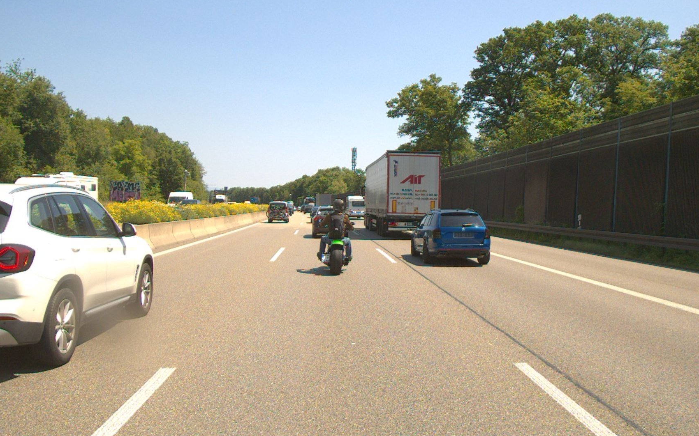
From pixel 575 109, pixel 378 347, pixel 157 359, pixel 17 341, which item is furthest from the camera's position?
pixel 575 109

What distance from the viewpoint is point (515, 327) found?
28.5ft

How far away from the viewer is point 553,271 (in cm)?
1639

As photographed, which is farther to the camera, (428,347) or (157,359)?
(428,347)

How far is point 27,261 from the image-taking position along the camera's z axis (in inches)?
218

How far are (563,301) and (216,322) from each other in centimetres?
581

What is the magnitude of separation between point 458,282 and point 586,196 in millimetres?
18286

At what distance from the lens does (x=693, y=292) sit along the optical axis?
1251 cm

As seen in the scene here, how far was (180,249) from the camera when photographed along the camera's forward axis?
910 inches

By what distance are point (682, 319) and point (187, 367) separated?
6979 mm

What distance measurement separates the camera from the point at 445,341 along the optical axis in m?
7.64

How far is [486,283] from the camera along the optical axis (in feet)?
44.9

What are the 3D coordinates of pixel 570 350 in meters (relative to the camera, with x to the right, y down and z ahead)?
(2.40, 1.37, 7.26)

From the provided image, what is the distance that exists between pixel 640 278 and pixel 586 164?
16.0m

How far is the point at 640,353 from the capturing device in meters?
7.07

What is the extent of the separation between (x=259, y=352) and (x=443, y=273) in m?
9.09

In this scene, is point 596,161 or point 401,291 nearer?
point 401,291

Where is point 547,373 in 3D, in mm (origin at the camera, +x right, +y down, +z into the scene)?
(1888, 1411, 6359)

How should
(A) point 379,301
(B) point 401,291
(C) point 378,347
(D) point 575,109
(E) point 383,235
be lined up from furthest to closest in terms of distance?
(D) point 575,109, (E) point 383,235, (B) point 401,291, (A) point 379,301, (C) point 378,347

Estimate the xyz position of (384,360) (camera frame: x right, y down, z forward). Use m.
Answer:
(0.35, 1.37, 6.69)

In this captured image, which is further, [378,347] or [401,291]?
[401,291]

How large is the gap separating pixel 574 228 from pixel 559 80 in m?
51.0

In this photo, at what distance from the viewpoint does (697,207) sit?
21019 mm
